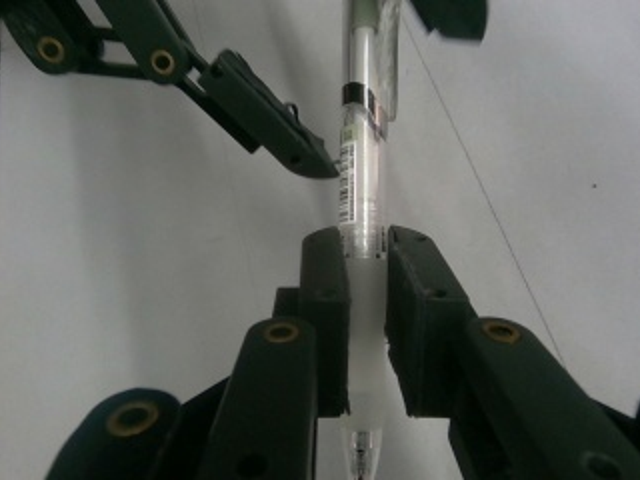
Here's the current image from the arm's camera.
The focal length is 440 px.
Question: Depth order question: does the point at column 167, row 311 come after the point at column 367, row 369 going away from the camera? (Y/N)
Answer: Y.

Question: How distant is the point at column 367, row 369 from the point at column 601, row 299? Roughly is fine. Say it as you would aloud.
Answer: Ten centimetres.

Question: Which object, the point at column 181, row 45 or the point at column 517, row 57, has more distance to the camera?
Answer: The point at column 517, row 57.

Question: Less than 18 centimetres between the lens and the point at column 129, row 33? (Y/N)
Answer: Y.

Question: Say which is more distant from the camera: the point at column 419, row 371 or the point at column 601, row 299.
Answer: The point at column 601, row 299.

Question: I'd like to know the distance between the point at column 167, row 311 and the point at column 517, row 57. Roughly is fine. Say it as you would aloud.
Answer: Seventeen centimetres.

